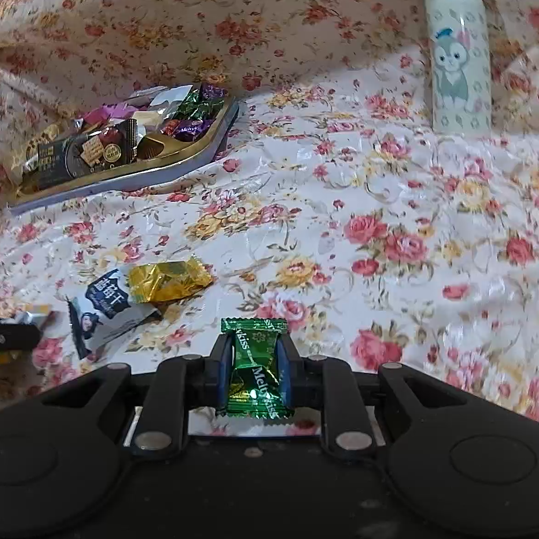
Query: Starting at the cartoon-cat bottle located at column 454, row 6 in the picture, which horizontal direction leads toward the gold wrapper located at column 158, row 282, right or left?
Result: Left
Query: In a mirrored copy of this image, which would be further left, the gold wrapper or the cartoon-cat bottle located at column 454, row 6?
Result: The cartoon-cat bottle
Query: Scrolling through this picture from its lower end, which of the gold wrapper or the cartoon-cat bottle located at column 454, row 6 do you come across first?
Result: The gold wrapper
